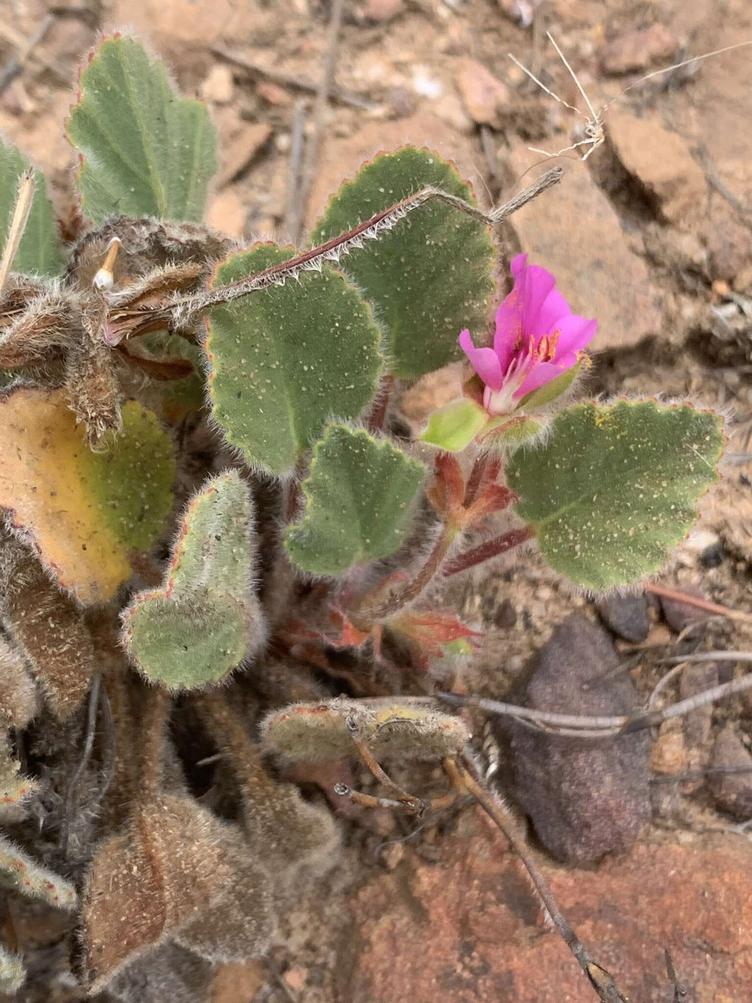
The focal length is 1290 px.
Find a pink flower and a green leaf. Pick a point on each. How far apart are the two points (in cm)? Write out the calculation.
Pink flower: pixel (528, 340), depth ≈ 16.7 cm
Green leaf: pixel (415, 259), depth ≈ 18.2 cm
Gap across the image ≈ 1.9 cm
Depth gap = 18.2 − 16.7 = 1.5 cm
Straight-line distance = √(gap across the image² + depth gap²) = √(1.9² + 1.5²) = 2.4 cm
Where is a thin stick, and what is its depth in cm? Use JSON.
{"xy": [318, 256], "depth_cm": 16.5}
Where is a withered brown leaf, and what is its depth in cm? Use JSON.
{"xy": [151, 883], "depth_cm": 17.4}
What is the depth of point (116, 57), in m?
0.19
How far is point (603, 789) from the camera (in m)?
0.19
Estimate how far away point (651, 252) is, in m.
0.23
